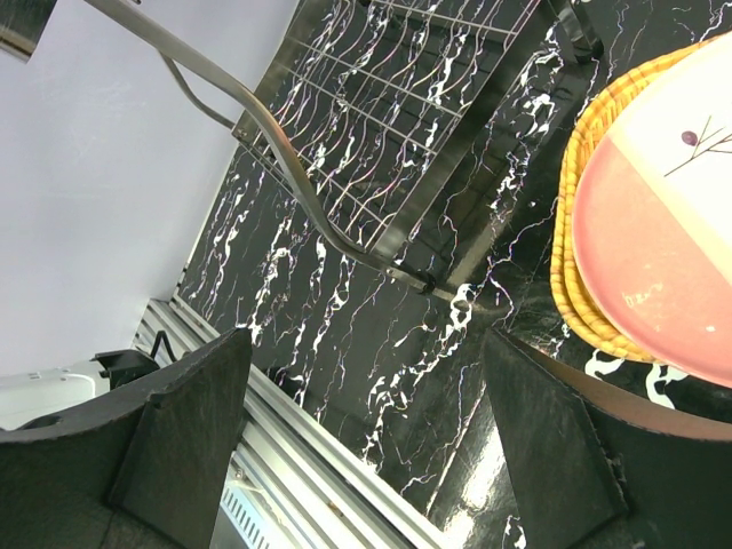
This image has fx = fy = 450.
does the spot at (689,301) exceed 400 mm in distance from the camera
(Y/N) N
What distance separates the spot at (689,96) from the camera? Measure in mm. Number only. 270
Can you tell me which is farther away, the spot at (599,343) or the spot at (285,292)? spot at (285,292)
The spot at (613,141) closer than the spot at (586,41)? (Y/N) Y
